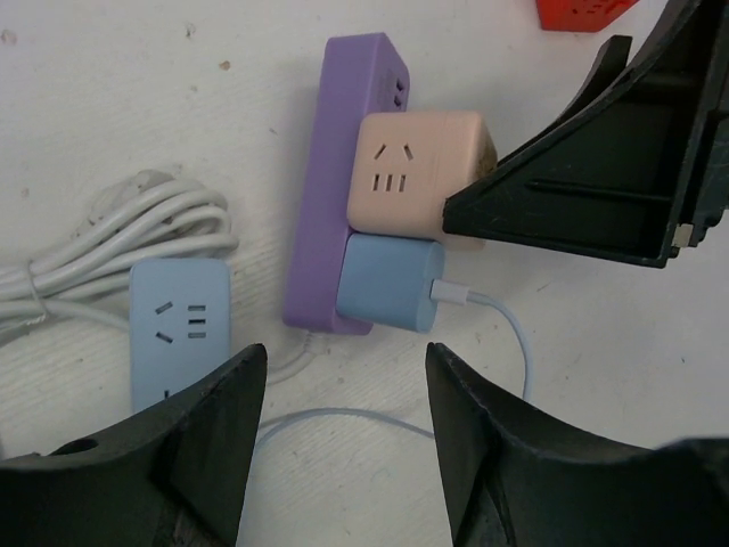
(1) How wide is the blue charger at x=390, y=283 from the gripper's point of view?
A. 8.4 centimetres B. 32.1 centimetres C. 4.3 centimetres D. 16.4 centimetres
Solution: C
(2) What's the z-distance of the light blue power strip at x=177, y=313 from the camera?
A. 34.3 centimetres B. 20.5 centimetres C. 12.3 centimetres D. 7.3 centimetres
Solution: B
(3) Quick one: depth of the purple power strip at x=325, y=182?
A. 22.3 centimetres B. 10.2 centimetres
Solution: A
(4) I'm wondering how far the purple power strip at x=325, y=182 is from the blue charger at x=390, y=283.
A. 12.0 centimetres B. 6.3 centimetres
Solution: B
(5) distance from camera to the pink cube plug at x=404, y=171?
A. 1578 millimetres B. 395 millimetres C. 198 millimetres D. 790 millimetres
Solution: C
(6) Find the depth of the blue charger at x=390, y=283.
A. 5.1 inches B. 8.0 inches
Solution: B
